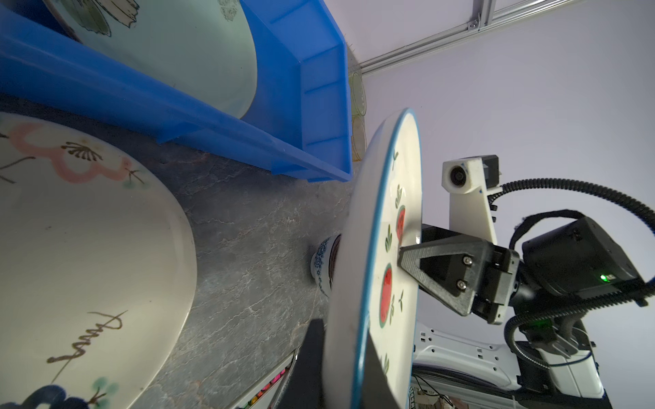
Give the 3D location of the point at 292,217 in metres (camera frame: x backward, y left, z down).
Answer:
(-0.397, 0.069, 0.027)

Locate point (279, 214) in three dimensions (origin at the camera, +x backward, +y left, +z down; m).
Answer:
(-0.368, 0.083, 0.021)

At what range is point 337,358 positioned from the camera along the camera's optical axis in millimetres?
62

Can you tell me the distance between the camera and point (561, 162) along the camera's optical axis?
2.142 ft

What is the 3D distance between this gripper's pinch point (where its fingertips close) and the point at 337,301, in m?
0.035

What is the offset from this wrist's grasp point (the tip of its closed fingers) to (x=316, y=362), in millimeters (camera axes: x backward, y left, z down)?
(25, 4, -6)

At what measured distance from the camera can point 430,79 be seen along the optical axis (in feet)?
2.613

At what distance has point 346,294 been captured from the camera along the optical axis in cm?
6.8

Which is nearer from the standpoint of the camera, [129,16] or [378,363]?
[378,363]

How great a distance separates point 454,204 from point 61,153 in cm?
32.7

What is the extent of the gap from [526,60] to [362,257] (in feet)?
3.065

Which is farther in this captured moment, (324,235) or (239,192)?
(324,235)

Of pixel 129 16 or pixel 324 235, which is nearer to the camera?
pixel 129 16

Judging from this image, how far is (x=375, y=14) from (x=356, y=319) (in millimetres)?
817

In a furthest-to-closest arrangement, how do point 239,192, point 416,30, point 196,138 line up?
point 416,30 > point 239,192 > point 196,138

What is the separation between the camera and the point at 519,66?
695 millimetres

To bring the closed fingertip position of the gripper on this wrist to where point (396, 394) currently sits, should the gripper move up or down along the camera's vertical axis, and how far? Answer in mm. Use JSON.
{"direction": "down", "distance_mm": 94}

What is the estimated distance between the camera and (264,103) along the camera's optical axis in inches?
13.69

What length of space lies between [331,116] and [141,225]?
0.305 metres

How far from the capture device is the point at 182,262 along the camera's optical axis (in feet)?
0.694

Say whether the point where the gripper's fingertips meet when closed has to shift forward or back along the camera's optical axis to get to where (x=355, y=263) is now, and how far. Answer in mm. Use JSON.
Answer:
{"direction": "back", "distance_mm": 24}

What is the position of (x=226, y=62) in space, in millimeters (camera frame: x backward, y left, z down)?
(-274, 126, -154)

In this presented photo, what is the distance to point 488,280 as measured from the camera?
0.209m

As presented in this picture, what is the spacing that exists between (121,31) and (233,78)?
107mm

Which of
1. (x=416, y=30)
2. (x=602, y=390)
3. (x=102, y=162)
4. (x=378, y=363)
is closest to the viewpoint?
(x=378, y=363)

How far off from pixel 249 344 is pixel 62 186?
23.9 cm

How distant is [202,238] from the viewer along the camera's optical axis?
0.825ft
